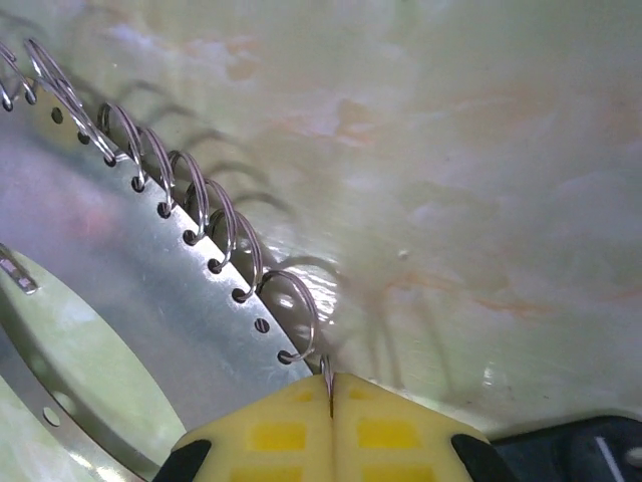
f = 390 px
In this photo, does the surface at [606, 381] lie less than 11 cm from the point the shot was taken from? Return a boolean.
True
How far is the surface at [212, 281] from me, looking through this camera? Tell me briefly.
Close to 10.5 cm.
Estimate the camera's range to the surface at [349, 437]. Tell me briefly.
That's 6.4 cm.
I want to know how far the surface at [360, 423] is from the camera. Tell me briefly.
Its depth is about 6.9 cm.
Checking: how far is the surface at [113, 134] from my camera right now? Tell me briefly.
About 10.6 cm.
